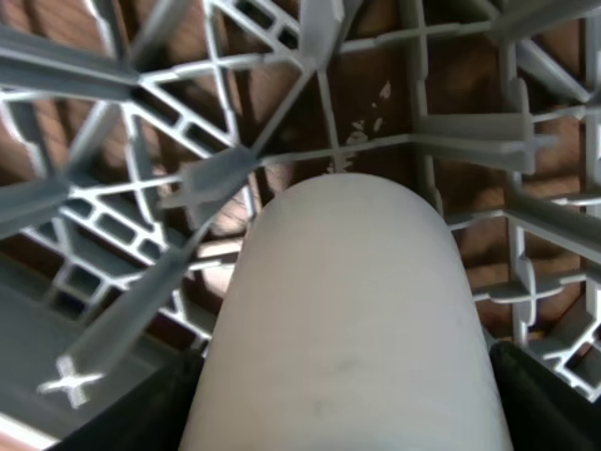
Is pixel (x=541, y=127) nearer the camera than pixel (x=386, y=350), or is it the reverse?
pixel (x=386, y=350)
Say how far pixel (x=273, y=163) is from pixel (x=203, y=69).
0.043m
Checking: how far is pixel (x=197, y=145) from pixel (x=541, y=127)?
0.147m
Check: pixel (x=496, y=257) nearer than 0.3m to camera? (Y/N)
Y
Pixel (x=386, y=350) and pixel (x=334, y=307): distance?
0.013m
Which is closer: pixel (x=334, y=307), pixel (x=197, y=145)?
pixel (x=334, y=307)
